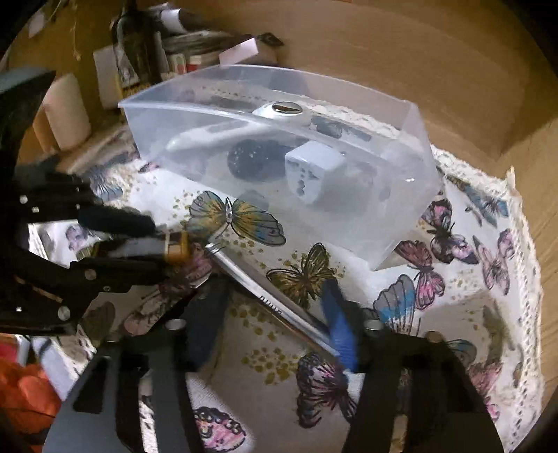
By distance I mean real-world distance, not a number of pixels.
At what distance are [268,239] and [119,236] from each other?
10.8 centimetres

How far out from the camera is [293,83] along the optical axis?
0.213 metres

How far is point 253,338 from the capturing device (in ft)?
0.341

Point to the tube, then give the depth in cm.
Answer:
(164, 246), 12.4 cm

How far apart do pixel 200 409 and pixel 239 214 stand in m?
0.129

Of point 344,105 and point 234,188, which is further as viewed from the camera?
point 344,105

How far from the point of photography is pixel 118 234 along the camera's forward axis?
0.404ft

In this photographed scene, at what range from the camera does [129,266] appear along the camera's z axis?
100mm

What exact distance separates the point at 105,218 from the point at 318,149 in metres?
0.135

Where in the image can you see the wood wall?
[384, 45]

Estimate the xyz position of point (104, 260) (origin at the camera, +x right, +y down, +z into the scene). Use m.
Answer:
(-0.090, 0.016, 0.088)

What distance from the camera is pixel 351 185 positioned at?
9.9 cm

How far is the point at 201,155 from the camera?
0.468 ft

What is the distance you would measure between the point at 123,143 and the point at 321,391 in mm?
334

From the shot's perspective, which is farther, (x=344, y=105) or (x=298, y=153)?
(x=344, y=105)

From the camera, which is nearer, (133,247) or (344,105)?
(133,247)

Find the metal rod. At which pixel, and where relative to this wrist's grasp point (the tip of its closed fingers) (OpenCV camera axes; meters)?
(276, 300), offset (0.000, -0.001, -0.022)

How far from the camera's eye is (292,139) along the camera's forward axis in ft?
0.319

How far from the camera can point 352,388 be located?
0.086 metres

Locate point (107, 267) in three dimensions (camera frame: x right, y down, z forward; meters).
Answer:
(-0.087, 0.019, 0.088)
